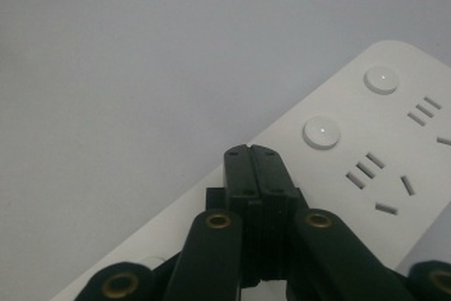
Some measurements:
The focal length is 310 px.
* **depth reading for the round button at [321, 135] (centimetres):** 12.0
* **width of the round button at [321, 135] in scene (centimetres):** 1.5
